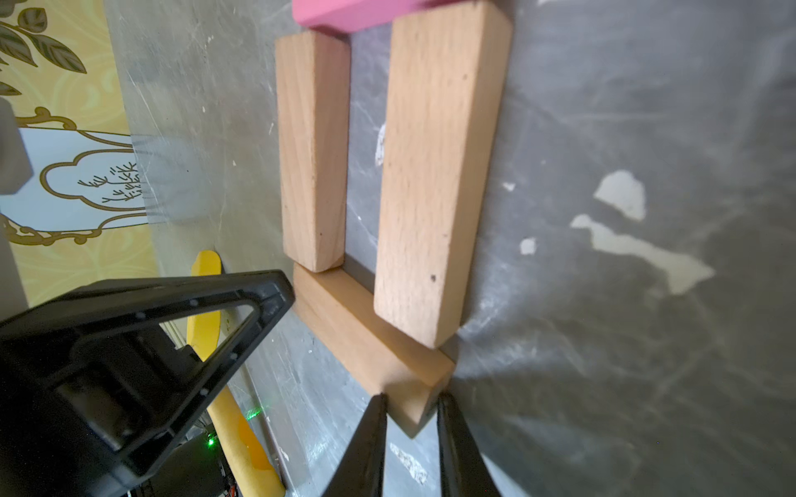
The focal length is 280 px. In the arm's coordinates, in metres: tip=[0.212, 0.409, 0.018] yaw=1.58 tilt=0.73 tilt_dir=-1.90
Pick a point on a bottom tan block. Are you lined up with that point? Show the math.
Bottom tan block: at (394, 366)
Spot straight below the gripper: (407, 409)
Gap right in the picture ≈ -0.001 m
Gap up in the picture ≈ 0.017 m
Picture right, in the arm's axes = (cos(yaw), sin(yaw)) = (cos(1.58), sin(1.58)) = (-0.009, 1.000)
Picture up, in the arm's axes = (-sin(yaw), cos(yaw)) = (-1.000, -0.009)
Move = gap right * picture right + gap up * picture up = -0.001 * (-0.009, 1.000) + 0.017 * (-1.000, -0.009) = (-0.017, -0.001) m
Target = tip + move = (0.212, 0.409) + (-0.017, -0.001) = (0.195, 0.408) m
Distance to move = sqrt((-0.017)^2 + (-0.001)^2) = 0.017 m
Lined up (within 0.02 m)? 0.017 < 0.02, so yes
